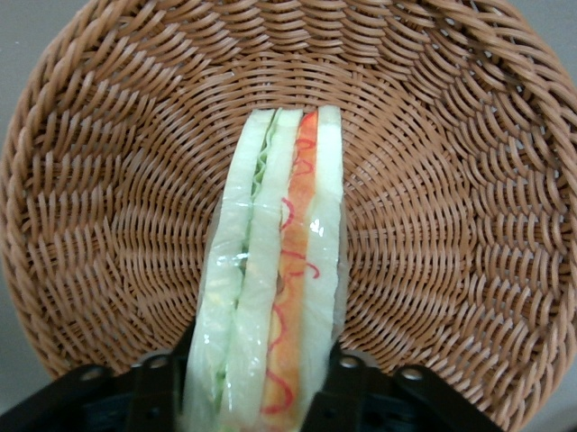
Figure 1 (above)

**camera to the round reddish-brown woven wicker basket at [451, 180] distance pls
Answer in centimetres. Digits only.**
19.6

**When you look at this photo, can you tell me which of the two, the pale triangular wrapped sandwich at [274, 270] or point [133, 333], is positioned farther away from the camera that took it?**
point [133, 333]

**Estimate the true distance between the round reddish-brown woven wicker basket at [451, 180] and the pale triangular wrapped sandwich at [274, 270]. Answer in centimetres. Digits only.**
12.7

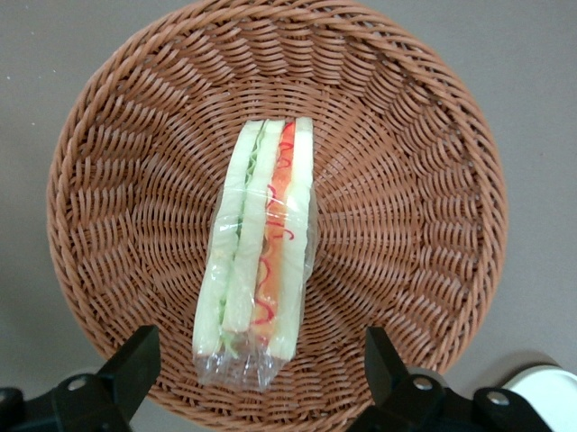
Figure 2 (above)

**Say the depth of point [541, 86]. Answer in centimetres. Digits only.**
25.0

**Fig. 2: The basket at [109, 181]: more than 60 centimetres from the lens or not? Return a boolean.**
false

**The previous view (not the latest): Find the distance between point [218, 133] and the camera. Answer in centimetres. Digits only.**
19.9

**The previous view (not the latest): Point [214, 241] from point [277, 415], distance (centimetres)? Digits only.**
6.3

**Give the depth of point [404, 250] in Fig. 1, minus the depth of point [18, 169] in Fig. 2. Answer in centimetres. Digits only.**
-7.1

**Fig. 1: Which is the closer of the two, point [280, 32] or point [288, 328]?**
point [288, 328]

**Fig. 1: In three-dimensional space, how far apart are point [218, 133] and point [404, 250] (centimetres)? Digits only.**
12.7

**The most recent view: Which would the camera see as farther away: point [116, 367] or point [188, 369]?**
point [188, 369]

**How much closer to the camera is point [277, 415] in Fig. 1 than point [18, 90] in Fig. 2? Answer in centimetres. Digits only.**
15.8

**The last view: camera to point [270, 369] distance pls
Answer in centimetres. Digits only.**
15.9

